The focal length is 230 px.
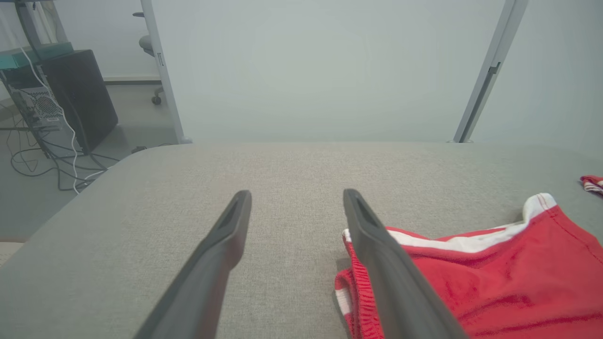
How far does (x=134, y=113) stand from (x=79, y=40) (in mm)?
1270

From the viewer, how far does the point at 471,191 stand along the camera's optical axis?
0.335 m

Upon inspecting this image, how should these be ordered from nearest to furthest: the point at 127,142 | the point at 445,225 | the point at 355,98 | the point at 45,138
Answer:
the point at 445,225 → the point at 355,98 → the point at 45,138 → the point at 127,142

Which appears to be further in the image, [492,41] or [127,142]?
[127,142]

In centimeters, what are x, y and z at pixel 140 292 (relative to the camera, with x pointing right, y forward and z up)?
(-15.1, 21.3, -10.6)

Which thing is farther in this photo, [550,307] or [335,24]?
[335,24]

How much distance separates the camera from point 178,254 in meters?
0.246

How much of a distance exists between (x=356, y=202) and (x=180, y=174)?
0.361 meters

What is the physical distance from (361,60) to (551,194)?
54.8cm

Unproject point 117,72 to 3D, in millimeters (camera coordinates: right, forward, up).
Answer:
(-1952, 2380, 1149)

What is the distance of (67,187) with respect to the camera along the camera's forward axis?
100.5cm

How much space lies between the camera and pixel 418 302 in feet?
0.185

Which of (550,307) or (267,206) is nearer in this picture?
(550,307)

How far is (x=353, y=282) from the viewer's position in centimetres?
18.7

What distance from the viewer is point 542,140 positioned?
834 millimetres

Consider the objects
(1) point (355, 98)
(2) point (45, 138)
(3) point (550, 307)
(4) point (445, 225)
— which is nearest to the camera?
(3) point (550, 307)

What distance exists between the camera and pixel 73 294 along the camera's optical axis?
21.1 centimetres

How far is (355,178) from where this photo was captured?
362 millimetres

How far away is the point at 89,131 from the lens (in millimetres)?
1262

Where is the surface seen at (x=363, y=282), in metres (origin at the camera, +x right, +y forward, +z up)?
(0.050, 0.182, -0.081)

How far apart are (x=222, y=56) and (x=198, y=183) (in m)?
0.486

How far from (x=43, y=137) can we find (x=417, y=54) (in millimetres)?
1675

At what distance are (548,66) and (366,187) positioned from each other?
0.853 meters
